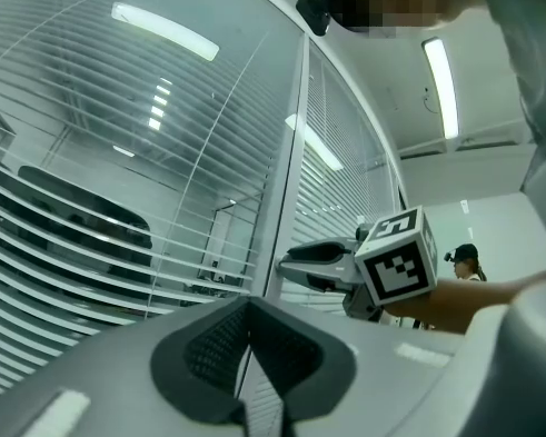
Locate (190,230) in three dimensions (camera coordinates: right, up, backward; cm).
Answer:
(-10.9, -1.7, -20.5)

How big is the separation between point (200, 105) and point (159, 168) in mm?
134

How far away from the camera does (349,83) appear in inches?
34.11

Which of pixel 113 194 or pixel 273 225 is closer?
pixel 113 194

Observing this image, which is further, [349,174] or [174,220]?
[349,174]

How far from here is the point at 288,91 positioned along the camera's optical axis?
0.394 meters

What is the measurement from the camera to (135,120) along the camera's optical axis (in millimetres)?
157

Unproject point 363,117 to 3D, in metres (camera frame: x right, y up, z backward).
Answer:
(0.580, 0.629, -0.915)

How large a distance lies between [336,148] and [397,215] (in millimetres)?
438

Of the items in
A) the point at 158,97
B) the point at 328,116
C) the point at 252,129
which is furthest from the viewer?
the point at 328,116

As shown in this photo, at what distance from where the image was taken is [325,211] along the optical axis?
0.432 metres

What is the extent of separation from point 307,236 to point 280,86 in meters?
0.388

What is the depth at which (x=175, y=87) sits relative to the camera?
197 millimetres

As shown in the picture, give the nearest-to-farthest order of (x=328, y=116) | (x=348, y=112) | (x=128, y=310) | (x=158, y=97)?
(x=128, y=310) < (x=158, y=97) < (x=328, y=116) < (x=348, y=112)

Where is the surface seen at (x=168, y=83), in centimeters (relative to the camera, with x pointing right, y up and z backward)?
(-15.7, 21.3, -18.8)

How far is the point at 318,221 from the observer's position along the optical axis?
40.5 centimetres

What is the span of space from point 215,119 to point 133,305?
0.295m

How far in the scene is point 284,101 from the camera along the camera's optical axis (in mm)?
372

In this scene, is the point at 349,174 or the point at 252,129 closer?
the point at 252,129

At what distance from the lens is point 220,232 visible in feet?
0.778

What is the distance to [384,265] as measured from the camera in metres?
0.137

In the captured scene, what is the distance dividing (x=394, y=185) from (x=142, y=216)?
159.1cm

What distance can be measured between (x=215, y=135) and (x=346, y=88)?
3.332 feet
